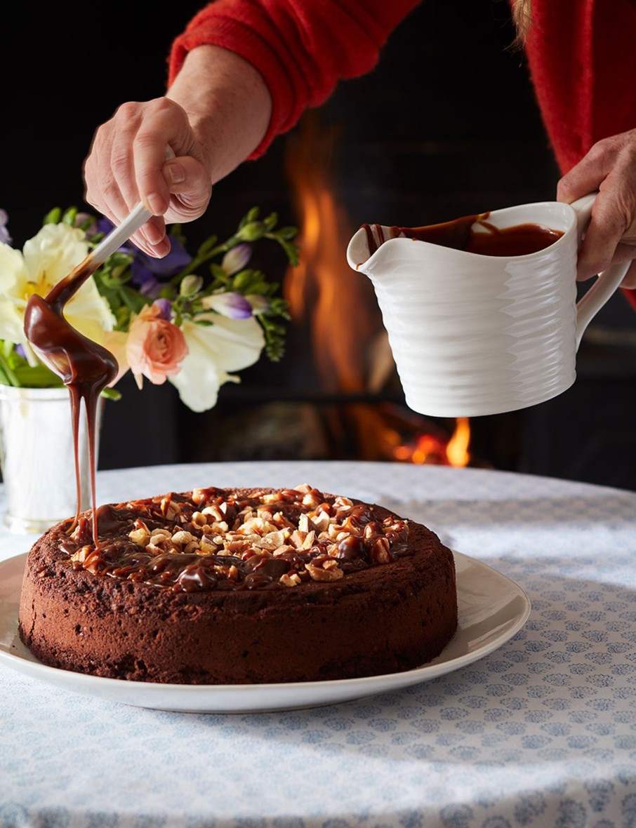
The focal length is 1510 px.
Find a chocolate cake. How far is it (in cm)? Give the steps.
Location: (238, 588)
Opposite edges: (22, 591), (453, 588)
Span in the image = √((453 - 22)² + (591 - 588)²) = 431 px
Physical span ≈ 22.2 cm
Distance = focal length · physical span / span in the image = 1510 · 22.2 / 431 = 77.8 cm
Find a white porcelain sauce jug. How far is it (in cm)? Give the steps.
Location: (484, 306)
Opposite edges: (384, 323), (623, 276)
Span in the image = √((623 - 384)² + (323 - 276)²) = 244 px
Physical span ≈ 13.2 cm
Distance = focal length · physical span / span in the image = 1510 · 13.2 / 244 = 81.7 cm
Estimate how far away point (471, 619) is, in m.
0.843
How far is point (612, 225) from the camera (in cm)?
85.0
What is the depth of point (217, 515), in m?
0.879
